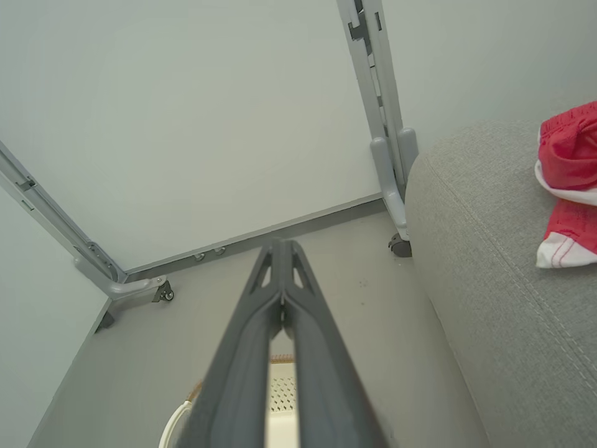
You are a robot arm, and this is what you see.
Which is nearest the camera out of pixel (263, 62) and pixel (470, 335)?
I'd say pixel (470, 335).
what depth is pixel (551, 71) at
About 706 millimeters from the camera.
How far off is pixel (401, 38) from whoever took this picture?
Maybe 666 millimeters.
